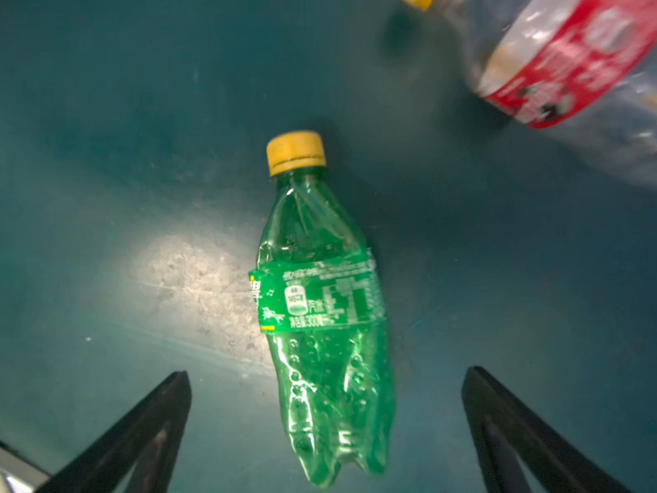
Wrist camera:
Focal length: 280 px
Prompt: With x set to the white red-printed label at (610, 31)'s center column, would img[:, :x] contain the green bottle at (314, 281)'s center?
Response: yes

Prompt: If fog creeps into the image from the top edge, which of the green bottle at (314, 281) or the white red-printed label at (610, 31) is swallowed first?
Response: the white red-printed label

Prompt: If fog creeps into the image from the bottom edge, which of the green bottle at (314, 281) or the white red-printed label at (610, 31) is swallowed first?
Response: the green bottle

Prompt: Going sideways from the left border of the picture to the white red-printed label at (610, 31), would the path cross the green bottle at (314, 281)'s horizontal position?
Response: yes

